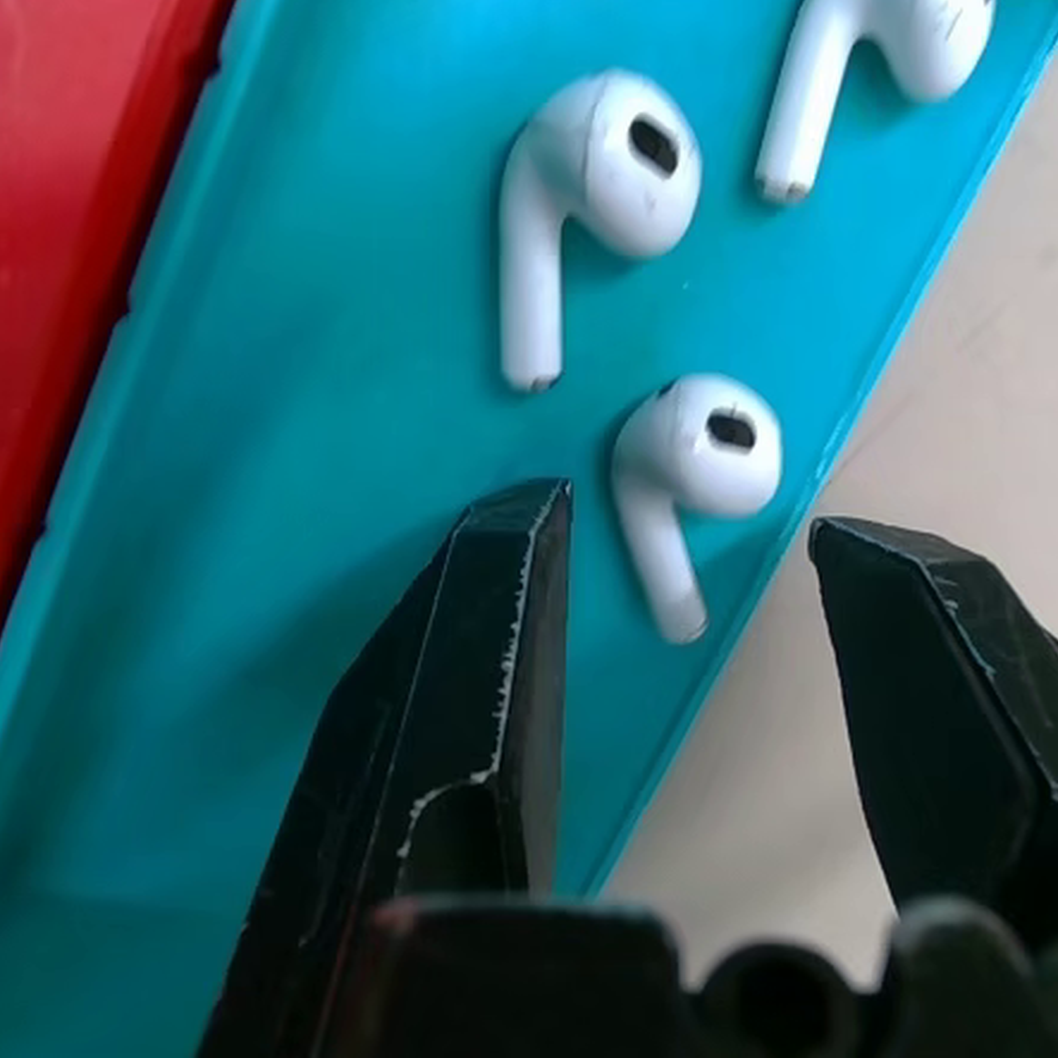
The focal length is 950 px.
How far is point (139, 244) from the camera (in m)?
0.072
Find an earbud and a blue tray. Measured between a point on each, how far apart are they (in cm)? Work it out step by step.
Earbud: pixel (698, 447), depth ≈ 9.5 cm
Blue tray: pixel (299, 411), depth ≈ 8.7 cm
Gap in the image plane ≈ 3.8 cm
Depth gap = 9.5 - 8.7 = 0.8 cm
Total distance = sqrt(gap in the image plane^2 + depth gap^2) = sqrt(3.8^2 + 0.8^2) = 3.9 cm
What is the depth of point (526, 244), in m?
0.088
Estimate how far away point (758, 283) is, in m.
0.104
